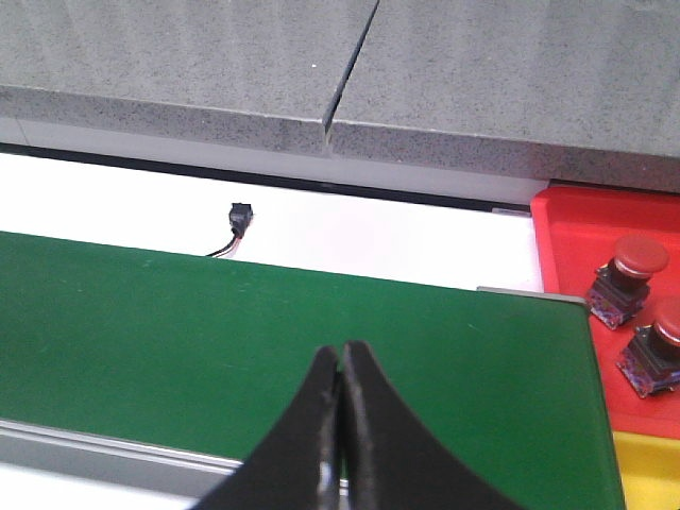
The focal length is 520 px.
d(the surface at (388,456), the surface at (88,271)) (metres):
0.376
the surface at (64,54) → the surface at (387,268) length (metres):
0.439
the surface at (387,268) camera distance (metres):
0.492
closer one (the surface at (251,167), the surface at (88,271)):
surface at (88,271)
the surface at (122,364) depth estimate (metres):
0.338
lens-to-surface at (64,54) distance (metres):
0.596
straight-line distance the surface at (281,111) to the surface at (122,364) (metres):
0.281
